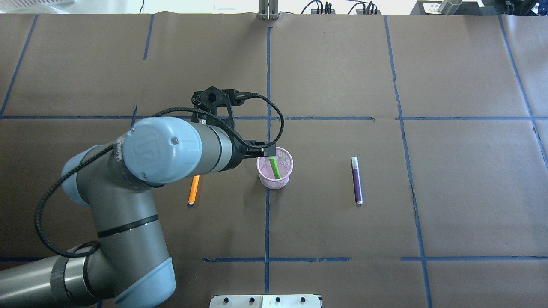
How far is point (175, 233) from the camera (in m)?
0.776
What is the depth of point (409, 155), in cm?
85.7
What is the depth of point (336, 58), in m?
0.975
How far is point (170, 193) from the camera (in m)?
0.815
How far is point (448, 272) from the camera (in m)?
0.752
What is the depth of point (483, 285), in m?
0.737
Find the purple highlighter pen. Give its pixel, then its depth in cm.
(357, 183), 81.7 cm
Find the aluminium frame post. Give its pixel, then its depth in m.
(268, 9), 0.992 m
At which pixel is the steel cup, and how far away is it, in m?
(447, 7), 1.073 m
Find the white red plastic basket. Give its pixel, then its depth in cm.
(6, 6), 114.1 cm
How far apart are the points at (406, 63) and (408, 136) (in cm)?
26.1
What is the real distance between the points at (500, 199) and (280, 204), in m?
0.602
